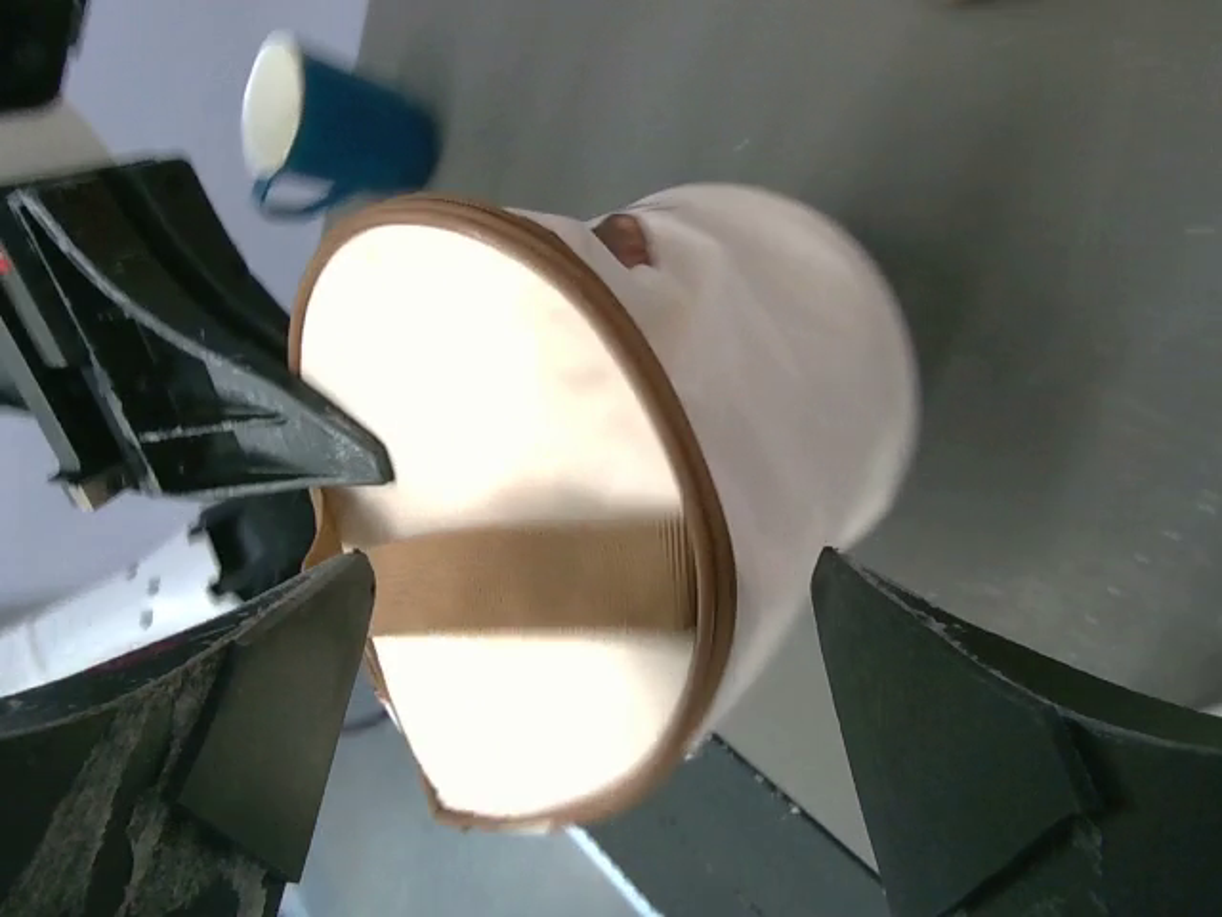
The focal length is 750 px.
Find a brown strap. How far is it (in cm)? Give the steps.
Position in the image: (583, 574)
Endpoints: (530, 527), (535, 630)
Apparent span = √((535 − 530)² + (630 − 527)²) = 103 px
Actual span ≈ 2.4 cm
Depth = focal length × actual span / apparent span = 750 × 2.4 / 103 = 17.5 cm
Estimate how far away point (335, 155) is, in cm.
48.7
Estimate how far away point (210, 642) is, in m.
0.095
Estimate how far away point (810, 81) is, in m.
0.356
